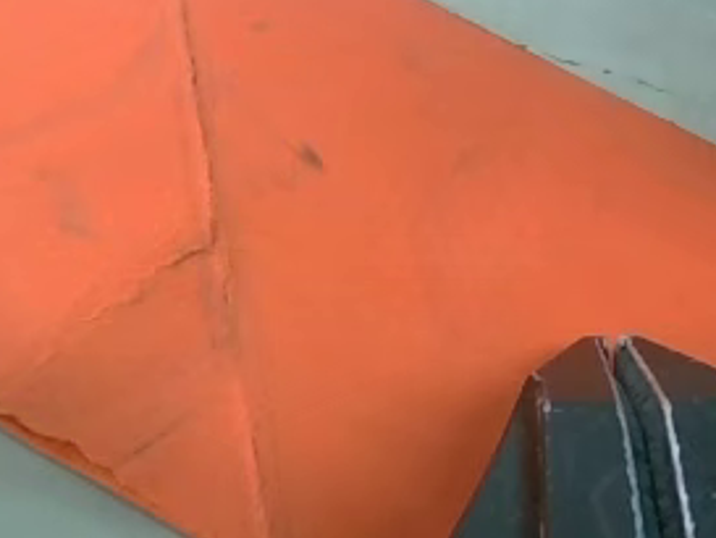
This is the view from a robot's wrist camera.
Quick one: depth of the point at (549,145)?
0.120 m.
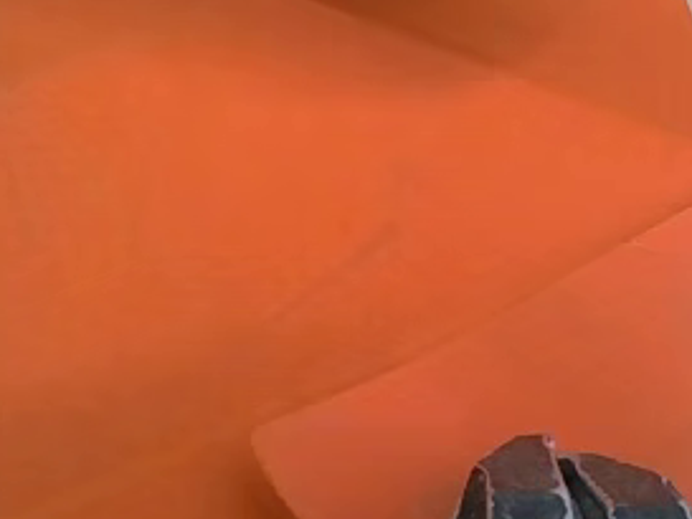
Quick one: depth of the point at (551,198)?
0.128 m.
